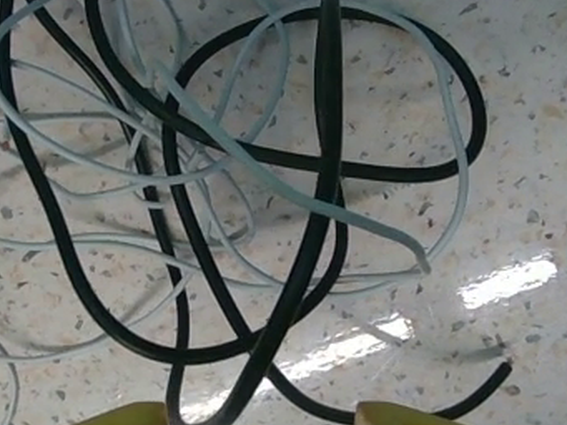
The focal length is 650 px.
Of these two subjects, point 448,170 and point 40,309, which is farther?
point 40,309

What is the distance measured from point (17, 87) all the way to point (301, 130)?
79 millimetres

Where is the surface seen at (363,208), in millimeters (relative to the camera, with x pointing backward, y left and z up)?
(-174, -21, 1)

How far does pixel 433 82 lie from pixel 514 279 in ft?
0.18

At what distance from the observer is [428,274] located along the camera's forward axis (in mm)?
176

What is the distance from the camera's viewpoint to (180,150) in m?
0.17

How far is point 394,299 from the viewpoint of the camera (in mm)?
178

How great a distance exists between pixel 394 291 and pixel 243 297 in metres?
0.04

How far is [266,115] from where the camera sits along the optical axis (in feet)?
0.55

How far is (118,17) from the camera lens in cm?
16.8

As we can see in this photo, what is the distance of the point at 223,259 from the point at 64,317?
51 millimetres

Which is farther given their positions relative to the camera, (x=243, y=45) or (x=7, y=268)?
(x=7, y=268)

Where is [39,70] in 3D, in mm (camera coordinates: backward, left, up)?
(-155, 60, 35)

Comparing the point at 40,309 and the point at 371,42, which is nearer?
the point at 371,42

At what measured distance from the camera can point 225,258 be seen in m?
0.18

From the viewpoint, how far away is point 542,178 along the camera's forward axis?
168 millimetres

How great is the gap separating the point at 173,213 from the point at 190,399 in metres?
0.06

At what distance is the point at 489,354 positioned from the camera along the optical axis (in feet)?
0.59

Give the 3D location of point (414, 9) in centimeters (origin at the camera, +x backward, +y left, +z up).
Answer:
(-16.1, -3.2, 5.0)

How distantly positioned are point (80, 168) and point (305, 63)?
68mm

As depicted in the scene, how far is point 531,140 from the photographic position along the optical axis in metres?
0.17
